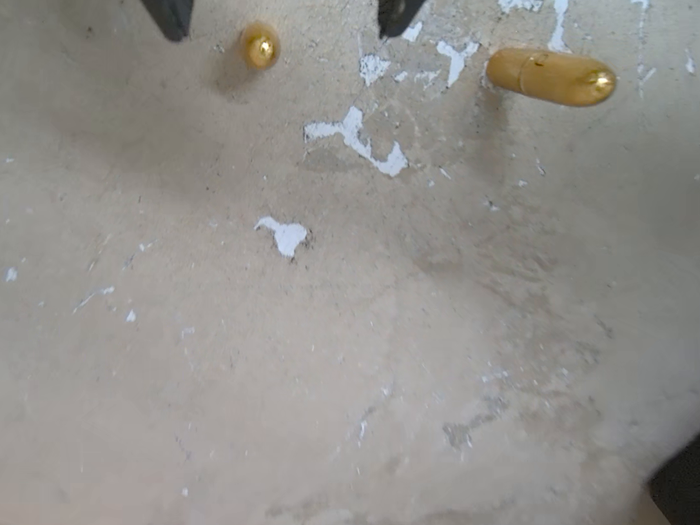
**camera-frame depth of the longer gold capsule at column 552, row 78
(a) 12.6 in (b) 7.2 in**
b

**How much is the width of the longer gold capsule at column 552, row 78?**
0.8 in.

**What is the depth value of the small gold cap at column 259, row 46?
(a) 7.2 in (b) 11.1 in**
a

